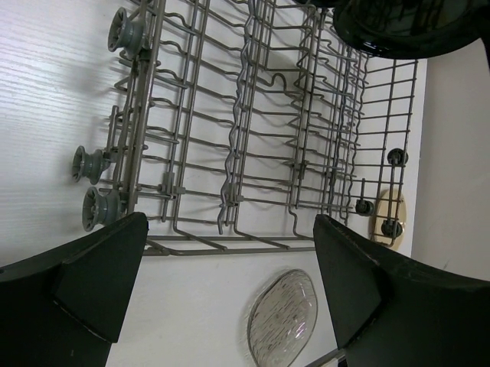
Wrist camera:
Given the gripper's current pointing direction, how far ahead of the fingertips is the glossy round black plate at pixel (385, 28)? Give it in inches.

10.2 in.

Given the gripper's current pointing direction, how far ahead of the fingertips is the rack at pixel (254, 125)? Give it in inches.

9.0 in.

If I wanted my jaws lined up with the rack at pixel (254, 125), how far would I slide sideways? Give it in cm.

2.4 cm right, more or less.

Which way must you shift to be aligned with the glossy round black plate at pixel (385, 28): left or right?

Going by the photo, right.

